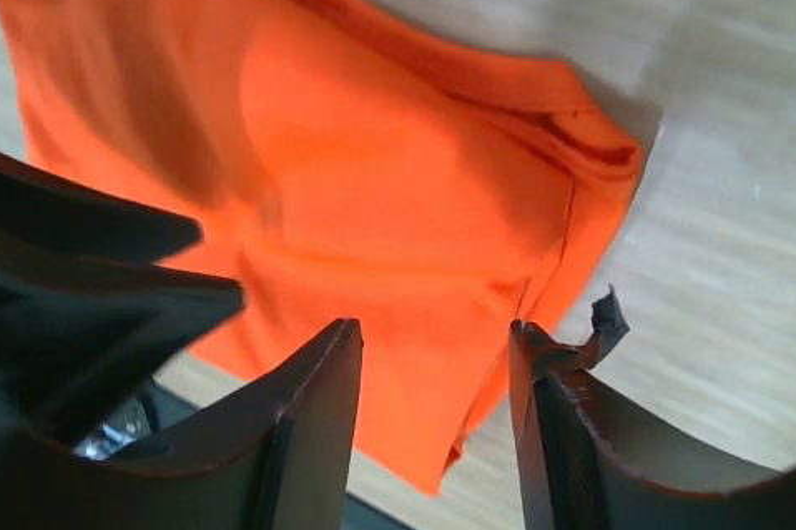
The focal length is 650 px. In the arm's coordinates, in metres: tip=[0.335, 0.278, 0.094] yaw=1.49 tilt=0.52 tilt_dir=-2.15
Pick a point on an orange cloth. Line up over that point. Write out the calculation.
Orange cloth: at (429, 188)
Going straight down, the gripper lands at: (517, 219)
Offset right in the picture ≈ -0.028 m
Offset up in the picture ≈ 0.003 m
Picture right, in the arm's axes = (cos(yaw), sin(yaw)) = (cos(1.49), sin(1.49)) = (0.081, 0.997)
Picture up, in the arm's axes = (-sin(yaw), cos(yaw)) = (-0.997, 0.081)
Move = offset right × picture right + offset up × picture up = -0.028 × (0.081, 0.997) + 0.003 × (-0.997, 0.081) = (-0.005, -0.028) m
New position = tip + move = (0.335, 0.278) + (-0.005, -0.028) = (0.330, 0.250) m
Length of the move = √((-0.005)² + (-0.028)²) = 0.028 m
Already lined up (within 0.02 m)? 0.028 ≥ 0.02, so no
